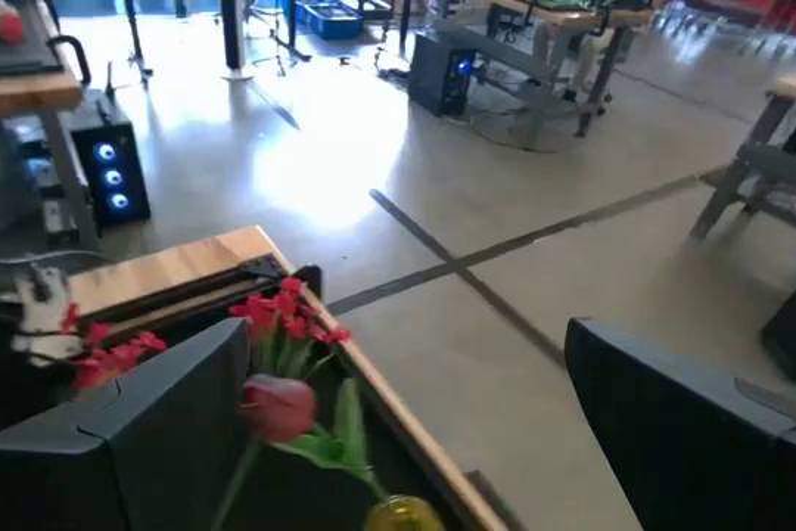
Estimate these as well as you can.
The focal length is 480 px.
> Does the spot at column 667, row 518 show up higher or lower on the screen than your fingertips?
Lower
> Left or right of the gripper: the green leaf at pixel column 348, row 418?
Left
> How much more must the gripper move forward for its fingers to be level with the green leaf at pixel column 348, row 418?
About 14cm
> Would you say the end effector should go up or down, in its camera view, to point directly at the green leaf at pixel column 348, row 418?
Down
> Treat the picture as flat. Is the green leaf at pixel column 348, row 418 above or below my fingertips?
Below
